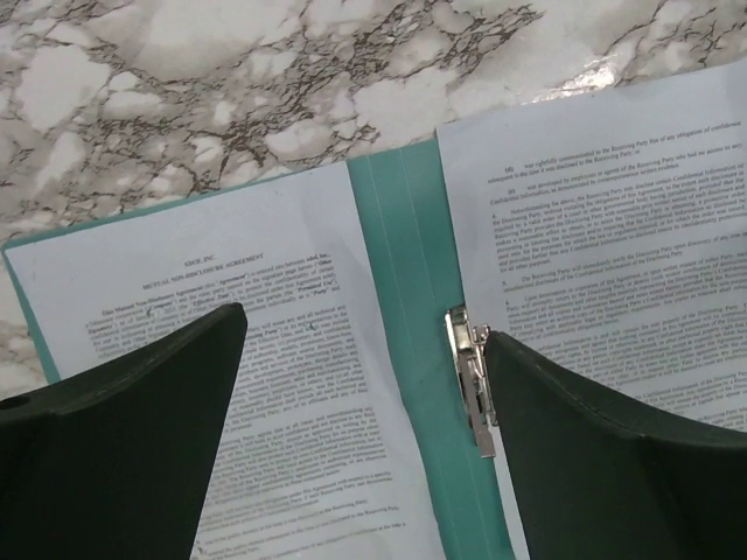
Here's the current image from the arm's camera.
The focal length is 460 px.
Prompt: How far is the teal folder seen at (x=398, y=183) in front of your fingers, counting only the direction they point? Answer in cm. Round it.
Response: 15 centimetres in the pointing direction.

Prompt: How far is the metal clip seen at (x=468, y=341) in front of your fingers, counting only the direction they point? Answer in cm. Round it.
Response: 8 centimetres in the pointing direction.

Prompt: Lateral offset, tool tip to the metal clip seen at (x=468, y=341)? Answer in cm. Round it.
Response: Roughly 7 centimetres to the right for the metal clip seen at (x=468, y=341).

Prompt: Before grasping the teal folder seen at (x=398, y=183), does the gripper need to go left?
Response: No.

